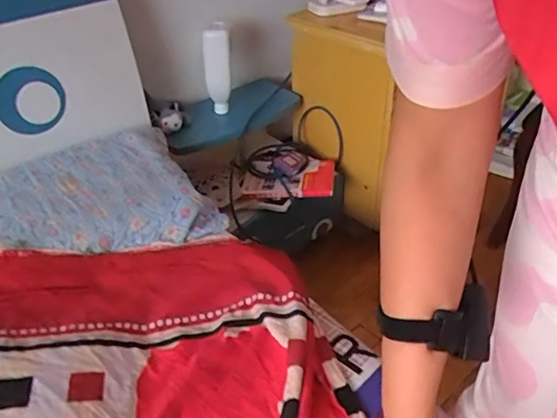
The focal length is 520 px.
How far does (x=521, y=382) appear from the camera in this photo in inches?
24.60

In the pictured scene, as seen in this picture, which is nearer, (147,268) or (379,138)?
(147,268)

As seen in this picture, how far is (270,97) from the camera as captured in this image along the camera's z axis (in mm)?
1610

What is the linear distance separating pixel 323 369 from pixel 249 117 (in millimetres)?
924

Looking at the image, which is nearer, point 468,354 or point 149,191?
point 468,354

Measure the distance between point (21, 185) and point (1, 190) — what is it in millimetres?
40

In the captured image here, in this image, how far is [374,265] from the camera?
5.107ft

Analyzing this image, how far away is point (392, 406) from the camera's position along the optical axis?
45.3 centimetres

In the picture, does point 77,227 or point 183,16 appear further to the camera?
point 183,16

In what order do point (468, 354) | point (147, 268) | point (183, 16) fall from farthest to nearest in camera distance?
point (183, 16)
point (147, 268)
point (468, 354)

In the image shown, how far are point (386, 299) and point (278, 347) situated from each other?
1.331 ft

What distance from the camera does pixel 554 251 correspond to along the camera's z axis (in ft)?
1.855

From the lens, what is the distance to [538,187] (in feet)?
1.892

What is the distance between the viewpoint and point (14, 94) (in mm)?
1150

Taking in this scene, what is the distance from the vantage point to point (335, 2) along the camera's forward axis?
150.2 centimetres

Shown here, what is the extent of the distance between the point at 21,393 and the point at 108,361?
0.127 meters

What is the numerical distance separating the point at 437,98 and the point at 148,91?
1155 mm

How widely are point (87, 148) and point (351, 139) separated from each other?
0.724 metres

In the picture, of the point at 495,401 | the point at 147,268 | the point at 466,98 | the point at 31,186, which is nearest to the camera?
the point at 466,98

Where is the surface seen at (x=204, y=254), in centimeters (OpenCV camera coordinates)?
(-14.4, 8.9, 102.3)

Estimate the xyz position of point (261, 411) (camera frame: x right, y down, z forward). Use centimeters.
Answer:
(-2.5, 29.0, 75.0)

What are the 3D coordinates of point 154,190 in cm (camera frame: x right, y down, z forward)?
(-26.4, -4.0, 111.4)

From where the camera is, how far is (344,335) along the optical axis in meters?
0.901
